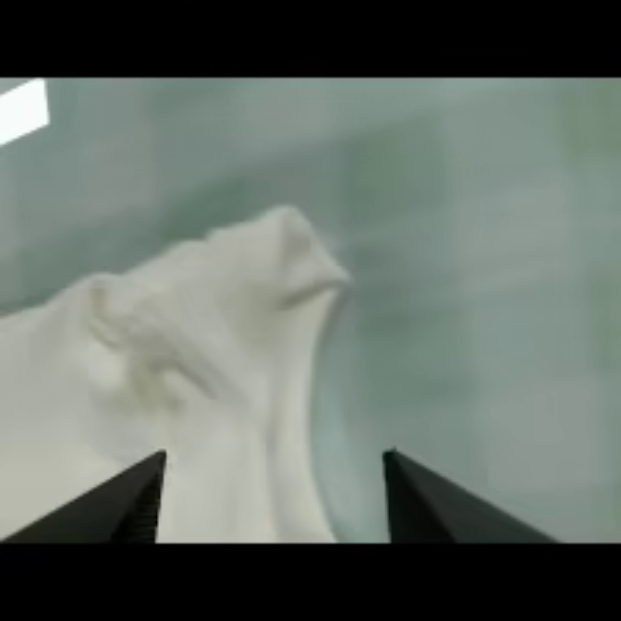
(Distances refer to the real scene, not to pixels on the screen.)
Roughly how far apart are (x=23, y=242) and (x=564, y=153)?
24.3 centimetres

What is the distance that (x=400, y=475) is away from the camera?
17.8 cm

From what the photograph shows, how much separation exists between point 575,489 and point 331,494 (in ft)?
0.292

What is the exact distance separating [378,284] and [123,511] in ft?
0.465

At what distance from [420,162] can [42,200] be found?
0.590ft

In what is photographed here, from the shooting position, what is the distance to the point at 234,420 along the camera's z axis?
26.8 cm

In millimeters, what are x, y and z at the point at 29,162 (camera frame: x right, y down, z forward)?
(-117, -90, 310)

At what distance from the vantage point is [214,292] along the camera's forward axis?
0.889 feet

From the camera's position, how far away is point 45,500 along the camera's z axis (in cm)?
30.3

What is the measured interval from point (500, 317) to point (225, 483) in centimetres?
12.9

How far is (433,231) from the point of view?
0.244m

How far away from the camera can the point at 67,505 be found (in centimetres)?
15.0

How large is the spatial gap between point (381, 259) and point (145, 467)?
127mm

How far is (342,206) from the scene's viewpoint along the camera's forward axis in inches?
10.11

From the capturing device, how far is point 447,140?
0.796 ft

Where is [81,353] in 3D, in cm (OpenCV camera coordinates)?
(-8.7, 0.3, 29.4)

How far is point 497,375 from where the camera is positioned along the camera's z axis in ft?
0.770

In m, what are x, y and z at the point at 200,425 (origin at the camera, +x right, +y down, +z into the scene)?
(-0.030, 0.034, 0.275)
